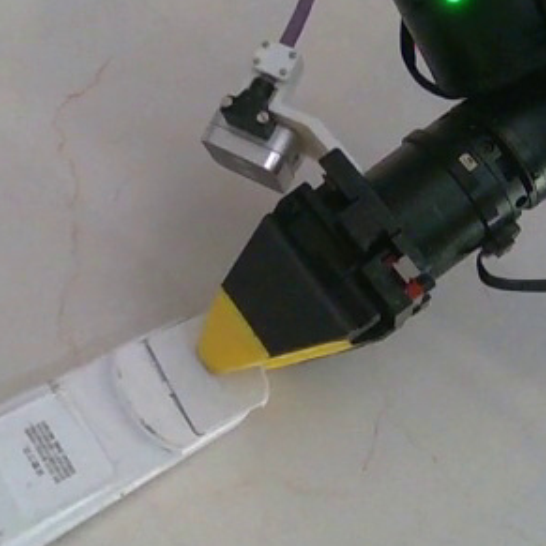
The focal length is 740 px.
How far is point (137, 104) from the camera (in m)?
0.439
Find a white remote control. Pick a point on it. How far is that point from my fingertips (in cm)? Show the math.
Where the fingertips would meet: at (234, 511), depth ≈ 9.4 cm
White remote control: at (23, 471), depth ≈ 27.4 cm
Ahead = object depth − fingertip depth = 27.4 − 9.4 = 18.0 cm
Right of the fingertips ≈ -7.6 cm
Down from the fingertips ≈ 5.3 cm
Distance = √(ahead² + right² + down²) = √(18.0² + (-7.6)² + 5.3²) = 20.2 cm
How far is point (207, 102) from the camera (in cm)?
46.4
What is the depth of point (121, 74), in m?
0.450
